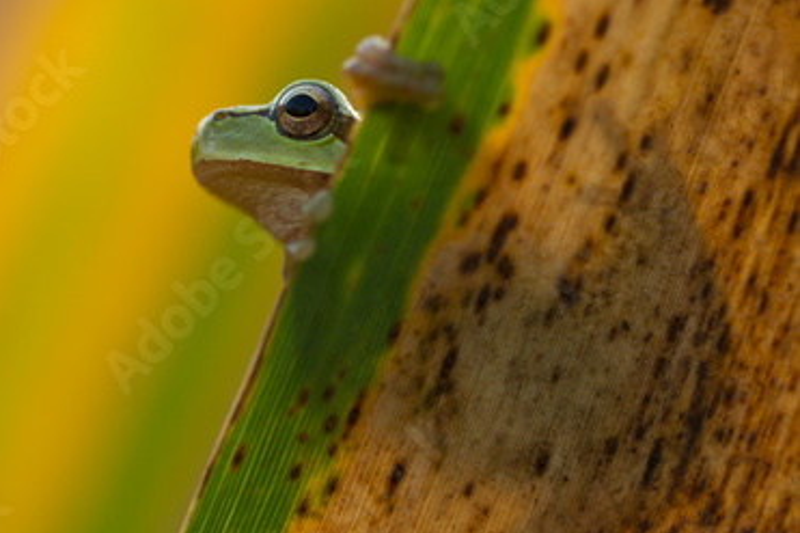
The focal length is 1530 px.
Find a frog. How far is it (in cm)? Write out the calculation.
Location: (302, 143)
Edges: (223, 199), (415, 61)
Size in the image = √((415 - 223)² + (199 - 61)²) = 236 px
Real size ≈ 1.9 cm
Depth = focal length × real size / size in the image = 1530 × 1.9 / 236 = 12.3 cm
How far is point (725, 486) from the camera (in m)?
0.074
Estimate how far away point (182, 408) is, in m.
0.143
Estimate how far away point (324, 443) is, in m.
0.075
